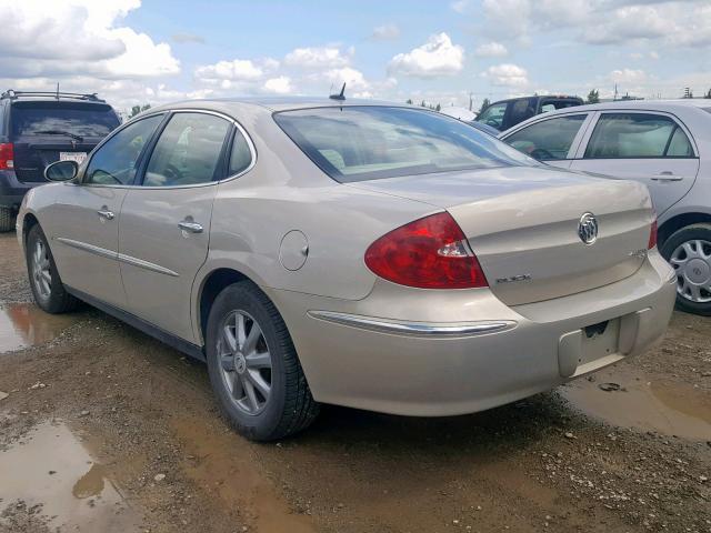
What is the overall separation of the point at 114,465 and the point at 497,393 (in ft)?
5.62

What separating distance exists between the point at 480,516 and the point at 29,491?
72.6 inches

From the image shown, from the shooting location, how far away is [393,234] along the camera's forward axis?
2686 mm

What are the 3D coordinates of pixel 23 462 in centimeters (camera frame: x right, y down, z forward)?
(-149, 88, 327)

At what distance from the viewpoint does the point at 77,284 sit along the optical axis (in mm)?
4984

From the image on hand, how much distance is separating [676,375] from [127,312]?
3.26m

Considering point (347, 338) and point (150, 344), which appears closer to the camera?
point (347, 338)

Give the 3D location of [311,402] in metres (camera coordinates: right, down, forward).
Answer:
(-0.19, 0.59, 3.18)

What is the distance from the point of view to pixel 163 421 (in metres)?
3.66

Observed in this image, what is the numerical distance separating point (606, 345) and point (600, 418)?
0.72 meters

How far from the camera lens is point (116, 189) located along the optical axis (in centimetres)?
435

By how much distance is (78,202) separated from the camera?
475 cm

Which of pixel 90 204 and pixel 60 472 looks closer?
pixel 60 472

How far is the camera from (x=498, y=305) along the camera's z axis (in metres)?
2.70

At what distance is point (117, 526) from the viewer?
108 inches

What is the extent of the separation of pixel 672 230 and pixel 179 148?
376 cm

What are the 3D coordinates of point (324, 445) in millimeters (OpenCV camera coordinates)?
(-140, 823, 3340)

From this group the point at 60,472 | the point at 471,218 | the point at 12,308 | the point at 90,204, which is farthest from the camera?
the point at 12,308

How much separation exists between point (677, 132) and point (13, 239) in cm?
812

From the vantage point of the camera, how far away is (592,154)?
6.00 m

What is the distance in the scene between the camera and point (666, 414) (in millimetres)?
3680

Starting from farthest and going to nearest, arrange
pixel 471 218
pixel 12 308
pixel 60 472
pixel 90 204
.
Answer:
1. pixel 12 308
2. pixel 90 204
3. pixel 60 472
4. pixel 471 218

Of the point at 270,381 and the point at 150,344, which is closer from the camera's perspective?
the point at 270,381
